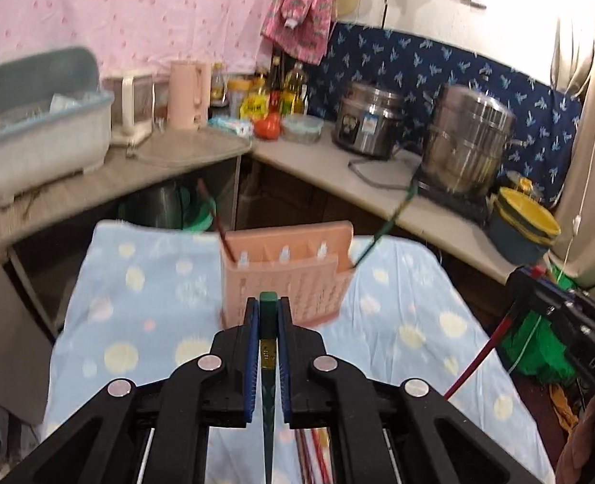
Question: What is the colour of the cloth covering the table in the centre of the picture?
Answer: The cloth is light blue with pale yellow and white spots.

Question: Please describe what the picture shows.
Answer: A black robotic gripper holds a slender dark stick above a cloth-covered table bearing a container with sticks in it, with kitchen counters, bottles and metal cookware behind and part of another robotic arm at the right.

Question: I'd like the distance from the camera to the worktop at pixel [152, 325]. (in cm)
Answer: ~38.4 cm

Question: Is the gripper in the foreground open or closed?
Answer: Closed around a stick

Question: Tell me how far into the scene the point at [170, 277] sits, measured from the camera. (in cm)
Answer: ~45.8 cm

